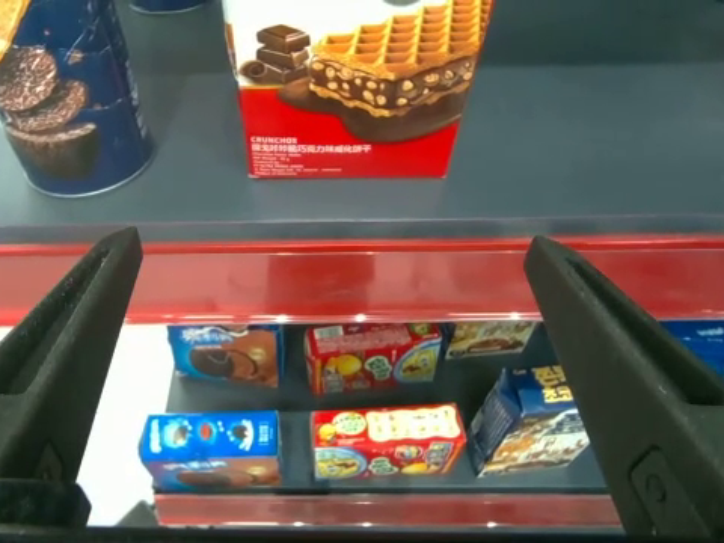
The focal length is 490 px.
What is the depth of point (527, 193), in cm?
22.2
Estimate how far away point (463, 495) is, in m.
0.511
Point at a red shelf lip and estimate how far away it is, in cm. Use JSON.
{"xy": [694, 276], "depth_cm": 20.9}
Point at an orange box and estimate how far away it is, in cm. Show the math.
Location: (382, 439)
Opposite edges: (314, 446), (465, 437)
Size in the image = sqrt((465 - 314)**2 + (446 - 437)**2) = 151 px
Real size ~ 15.2 cm
Depth = focal length * real size / size in the image = 490 * 15.2 / 151 = 49.3 cm
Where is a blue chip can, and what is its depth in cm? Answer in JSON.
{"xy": [44, 46], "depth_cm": 18.2}
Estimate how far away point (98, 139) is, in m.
0.215
